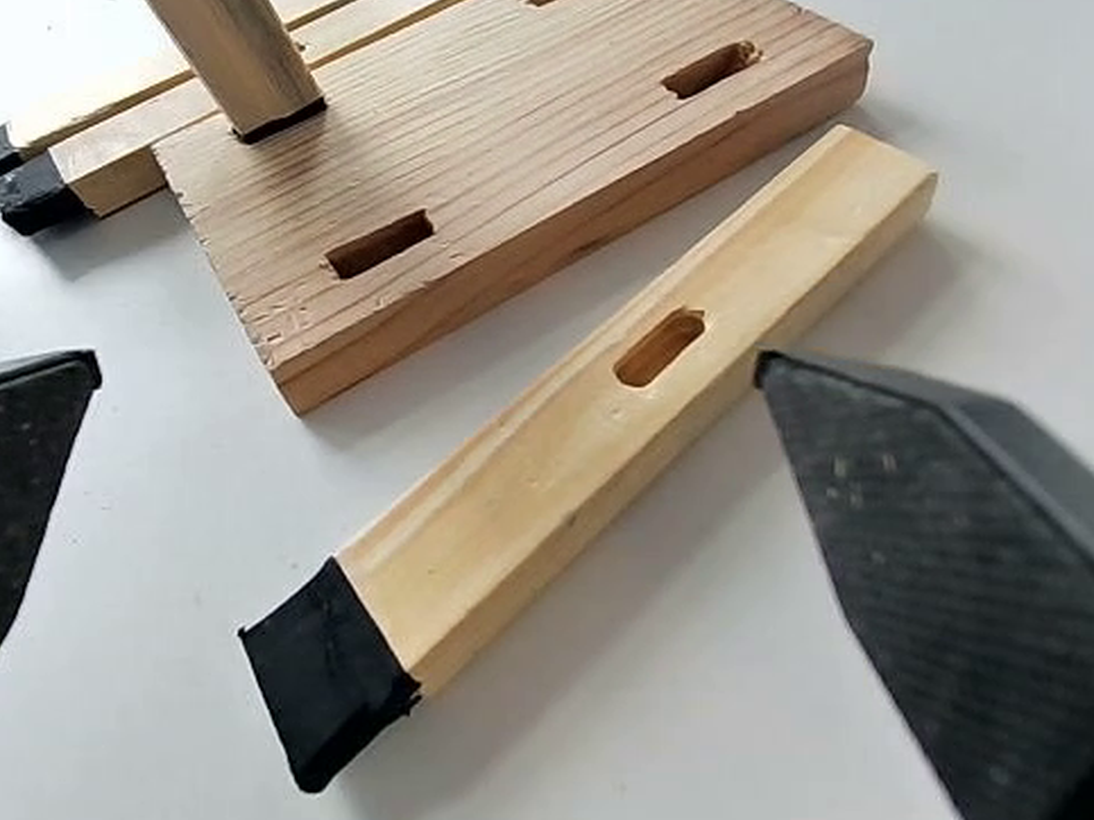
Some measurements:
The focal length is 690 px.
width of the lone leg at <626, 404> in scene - 3.6 cm.
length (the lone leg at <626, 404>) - 22.2 cm.
